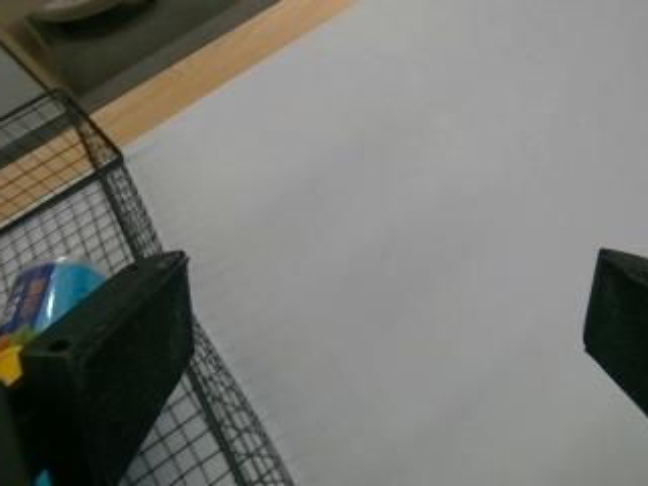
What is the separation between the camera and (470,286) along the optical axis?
10.25 inches

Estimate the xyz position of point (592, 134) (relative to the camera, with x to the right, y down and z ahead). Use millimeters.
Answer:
(183, -74, 291)

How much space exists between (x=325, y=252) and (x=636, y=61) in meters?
0.27

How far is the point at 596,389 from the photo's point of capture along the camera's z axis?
0.722 ft

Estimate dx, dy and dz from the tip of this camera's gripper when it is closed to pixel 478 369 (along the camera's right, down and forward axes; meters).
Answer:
(0.071, 0.062, 0.124)

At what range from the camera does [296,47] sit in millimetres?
399

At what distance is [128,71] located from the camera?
4.341 ft

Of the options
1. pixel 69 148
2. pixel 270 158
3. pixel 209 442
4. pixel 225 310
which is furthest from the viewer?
pixel 69 148

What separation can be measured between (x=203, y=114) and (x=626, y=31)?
345 millimetres

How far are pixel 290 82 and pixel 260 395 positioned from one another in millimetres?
258

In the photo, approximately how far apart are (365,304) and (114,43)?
1.48 meters

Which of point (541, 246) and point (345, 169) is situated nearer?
point (541, 246)

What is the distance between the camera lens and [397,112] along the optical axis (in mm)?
337

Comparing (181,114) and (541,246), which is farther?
(181,114)

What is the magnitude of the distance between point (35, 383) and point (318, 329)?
0.698ft

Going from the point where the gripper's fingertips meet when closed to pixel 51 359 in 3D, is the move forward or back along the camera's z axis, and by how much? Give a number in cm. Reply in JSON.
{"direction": "back", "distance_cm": 5.2}

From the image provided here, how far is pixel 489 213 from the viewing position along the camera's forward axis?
11.04 inches

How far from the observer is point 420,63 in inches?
14.02

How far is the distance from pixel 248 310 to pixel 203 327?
3.1cm

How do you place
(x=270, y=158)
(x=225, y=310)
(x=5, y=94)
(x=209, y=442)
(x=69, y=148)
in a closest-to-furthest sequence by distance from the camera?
(x=209, y=442) → (x=225, y=310) → (x=270, y=158) → (x=69, y=148) → (x=5, y=94)

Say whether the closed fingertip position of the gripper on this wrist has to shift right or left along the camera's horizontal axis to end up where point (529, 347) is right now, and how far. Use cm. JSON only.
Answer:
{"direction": "right", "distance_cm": 9.9}

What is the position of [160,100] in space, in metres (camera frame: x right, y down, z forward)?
(-0.156, -0.137, 0.427)

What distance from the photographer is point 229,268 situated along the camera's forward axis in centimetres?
30.3

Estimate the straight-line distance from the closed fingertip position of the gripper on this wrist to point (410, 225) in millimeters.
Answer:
182

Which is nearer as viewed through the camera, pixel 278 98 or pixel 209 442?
pixel 209 442

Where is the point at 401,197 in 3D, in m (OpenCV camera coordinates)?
(0.054, -0.031, 0.300)

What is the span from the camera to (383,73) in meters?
0.36
